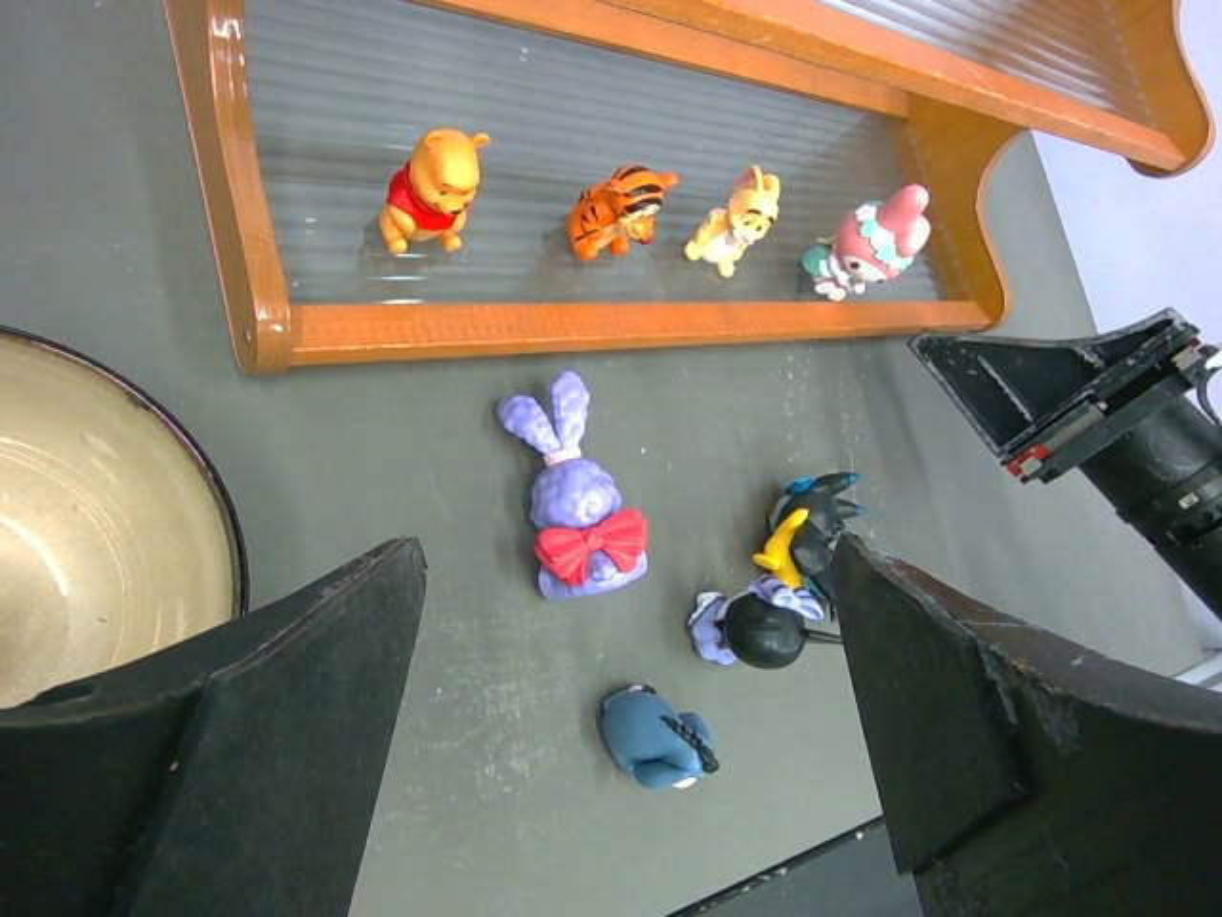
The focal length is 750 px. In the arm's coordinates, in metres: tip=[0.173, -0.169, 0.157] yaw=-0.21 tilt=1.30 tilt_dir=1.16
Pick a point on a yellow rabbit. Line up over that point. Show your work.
Yellow rabbit: pixel (736, 228)
Going straight down, the gripper lands at: (394, 637)
Gap right in the image ≈ 0.128 m
Gap up in the image ≈ 0.196 m
Image right, in the arm's axes = (cos(yaw), sin(yaw)) = (cos(-0.21), sin(-0.21)) = (0.978, -0.208)
Image up, in the arm's axes = (-sin(yaw), cos(yaw)) = (0.208, 0.978)
Move = gap right · image right + gap up · image up = 0.128 · (0.978, -0.208) + 0.196 · (0.208, 0.978) = (0.166, 0.165) m
Target = tip + move = (0.173, -0.169) + (0.166, 0.165) = (0.339, -0.004) m
Distance to move = √(0.166² + 0.165²) = 0.234 m
Already lined up (within 0.02 m)? 0.234 ≥ 0.02, so no
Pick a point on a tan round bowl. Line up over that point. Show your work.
Tan round bowl: pixel (121, 535)
Going straight down, the gripper lands at: (394, 637)
Gap right in the image ≈ -0.086 m
Gap up in the image ≈ 0.016 m
Image right, in the arm's axes = (cos(yaw), sin(yaw)) = (cos(-0.21), sin(-0.21)) = (0.978, -0.208)
Image up, in the arm's axes = (-sin(yaw), cos(yaw)) = (0.208, 0.978)
Move = gap right · image right + gap up · image up = -0.086 · (0.978, -0.208) + 0.016 · (0.208, 0.978) = (-0.081, 0.034) m
Target = tip + move = (0.173, -0.169) + (-0.081, 0.034) = (0.092, -0.135) m
Distance to move = √((-0.081)² + 0.034²) = 0.088 m
Already lined up (within 0.02 m)? 0.088 ≥ 0.02, so no
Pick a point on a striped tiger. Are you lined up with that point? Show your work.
Striped tiger: pixel (613, 211)
Going straight down, the gripper lands at: (394, 637)
Gap right in the image ≈ 0.057 m
Gap up in the image ≈ 0.174 m
Image right, in the arm's axes = (cos(yaw), sin(yaw)) = (cos(-0.21), sin(-0.21)) = (0.978, -0.208)
Image up, in the arm's axes = (-sin(yaw), cos(yaw)) = (0.208, 0.978)
Move = gap right · image right + gap up · image up = 0.057 · (0.978, -0.208) + 0.174 · (0.208, 0.978) = (0.092, 0.158) m
Target = tip + move = (0.173, -0.169) + (0.092, 0.158) = (0.265, -0.011) m
Distance to move = √(0.092² + 0.158²) = 0.183 m
Lined up (within 0.02 m)? 0.183 ≥ 0.02, so no
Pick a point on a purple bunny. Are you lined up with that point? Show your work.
Purple bunny: pixel (592, 539)
Going straight down, the gripper lands at: (394, 637)
Gap right in the image ≈ 0.062 m
Gap up in the image ≈ 0.038 m
Image right, in the arm's axes = (cos(yaw), sin(yaw)) = (cos(-0.21), sin(-0.21)) = (0.978, -0.208)
Image up, in the arm's axes = (-sin(yaw), cos(yaw)) = (0.208, 0.978)
Move = gap right · image right + gap up · image up = 0.062 · (0.978, -0.208) + 0.038 · (0.208, 0.978) = (0.069, 0.024) m
Target = tip + move = (0.173, -0.169) + (0.069, 0.024) = (0.242, -0.145) m
Distance to move = √(0.069² + 0.024²) = 0.073 m
Lined up (within 0.02 m)? 0.073 ≥ 0.02, so no
